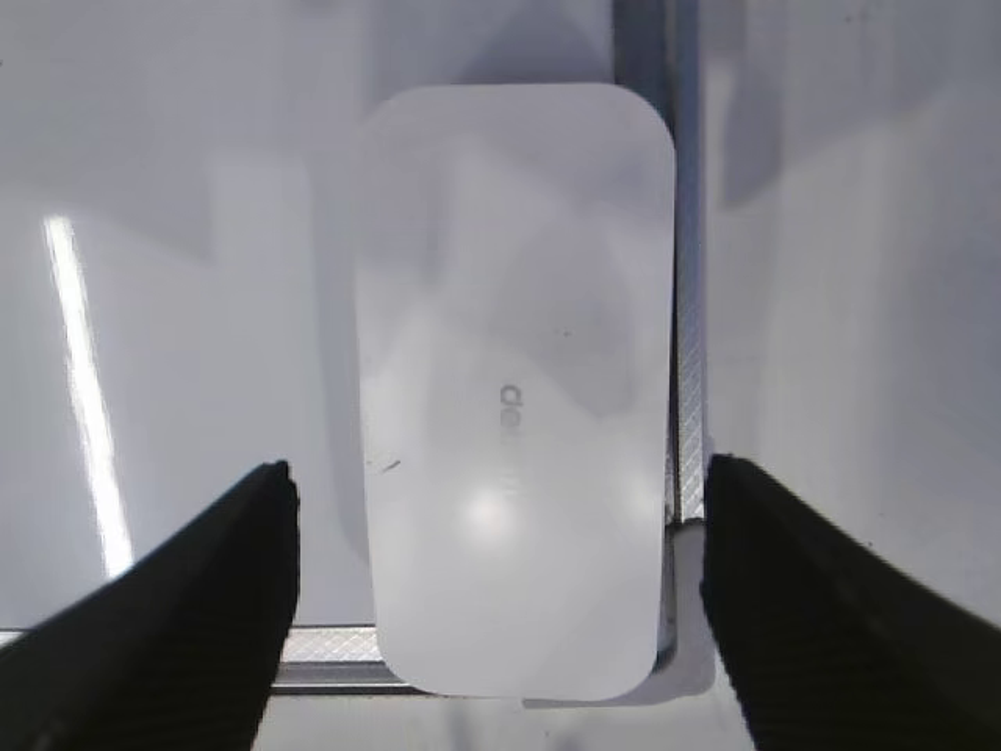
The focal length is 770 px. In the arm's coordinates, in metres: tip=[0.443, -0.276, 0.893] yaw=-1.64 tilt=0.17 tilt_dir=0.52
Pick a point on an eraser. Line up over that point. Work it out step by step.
Eraser: at (512, 393)
Spot straight below the gripper: (512, 407)
Error right in the picture ≈ 0.000 m
Error up in the picture ≈ 0.004 m
Picture right, in the arm's axes = (cos(yaw), sin(yaw)) = (cos(-1.64), sin(-1.64)) = (-0.069, -0.998)
Picture up, in the arm's axes = (-sin(yaw), cos(yaw)) = (0.998, -0.069)
Move = error right × picture right + error up × picture up = 0.000 × (-0.069, -0.998) + 0.004 × (0.998, -0.069) = (0.004, 0.000) m
New position = tip + move = (0.443, -0.276) + (0.004, 0.000) = (0.447, -0.276) m
Distance to move = √(0.004² + 0.000²) = 0.004 m
Lined up already (within 0.02 m)? 0.004 < 0.02, so yes
